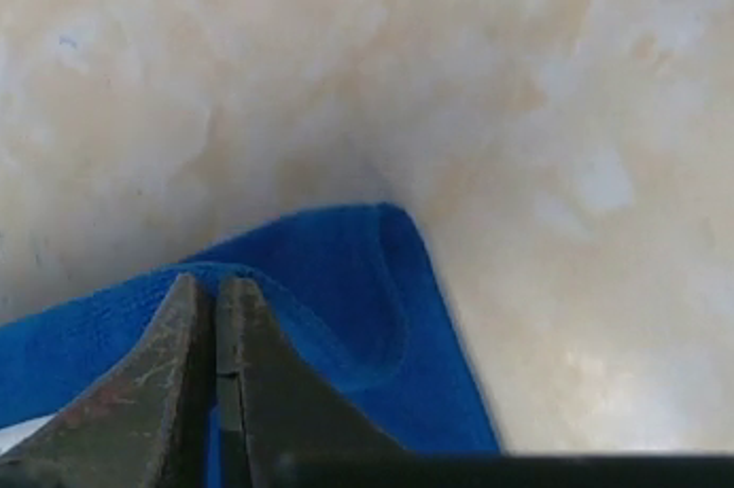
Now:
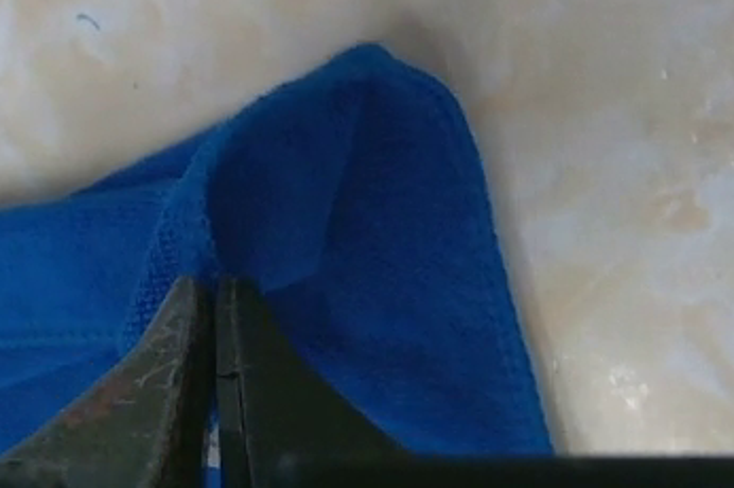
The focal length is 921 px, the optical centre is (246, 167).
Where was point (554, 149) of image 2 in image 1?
[426, 65]
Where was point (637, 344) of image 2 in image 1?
[512, 204]
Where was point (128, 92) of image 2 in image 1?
[103, 91]
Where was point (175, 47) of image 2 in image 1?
[136, 48]
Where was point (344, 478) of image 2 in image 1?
on the gripper
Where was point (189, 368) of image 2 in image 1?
on the gripper
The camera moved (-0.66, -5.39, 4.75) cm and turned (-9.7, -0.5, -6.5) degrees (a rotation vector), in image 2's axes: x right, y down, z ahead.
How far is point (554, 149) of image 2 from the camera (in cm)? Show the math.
Match in image 1: (426, 65)
Lens distortion: small
With the camera's turn undone = (426, 65) rotated by (9.7, 0.5, 6.5) degrees = (460, -75)
Disparity in y = -75 - 149 = -224 px
Pixels from centre = -75 - 167 = -242 px
Depth = (focal length * move down - pixels from centre * move ahead) / disparity = (921 * (-5.39) - (-242) * 4.75) / (-224) = (-4964.19 - (-1149.5)) / (-224) = -3814.69 / (-224) = 17.0 cm
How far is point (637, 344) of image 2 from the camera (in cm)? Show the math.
Match in image 1: (512, 204)
Lens distortion: small
With the camera's turn undone = (512, 204) rotated by (9.7, 0.5, 6.5) degrees = (525, 78)
Disparity in y = 78 - 344 = -266 px
Pixels from centre = 78 - 167 = -89 px
Depth = (focal length * move down - pixels from centre * move ahead) / disparity = (921 * (-5.39) - (-89) * 4.75) / (-266) = (-4964.19 - (-422.75)) / (-266) = -4541.44 / (-266) = 17.1 cm
